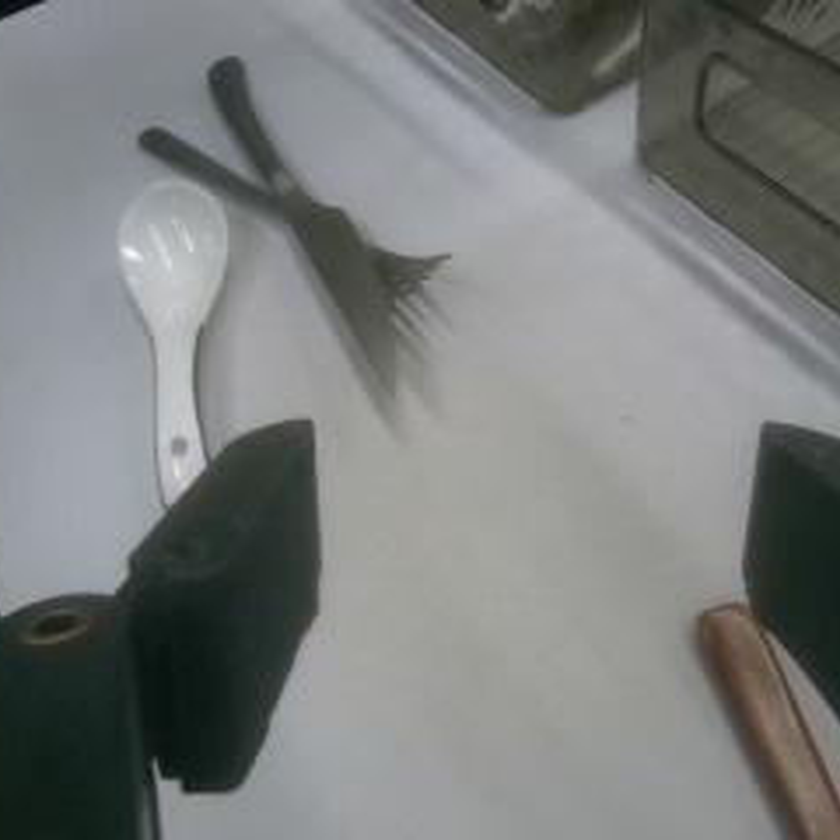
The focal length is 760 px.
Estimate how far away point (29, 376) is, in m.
0.279
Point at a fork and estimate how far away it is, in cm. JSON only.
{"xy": [407, 271], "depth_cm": 27.5}
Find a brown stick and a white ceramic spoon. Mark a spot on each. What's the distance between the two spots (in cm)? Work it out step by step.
Brown stick: at (750, 677), depth ≈ 18.4 cm
White ceramic spoon: at (173, 229), depth ≈ 28.6 cm
Offset across the image ≈ 22.5 cm
Depth offset = 28.6 - 18.4 = 10.2 cm
Distance = √(offset across the image² + depth offset²) = √(22.5² + 10.2²) = 24.7 cm
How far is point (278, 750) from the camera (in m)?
0.198
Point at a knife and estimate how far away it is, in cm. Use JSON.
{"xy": [334, 246], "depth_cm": 27.8}
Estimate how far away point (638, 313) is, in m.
0.255
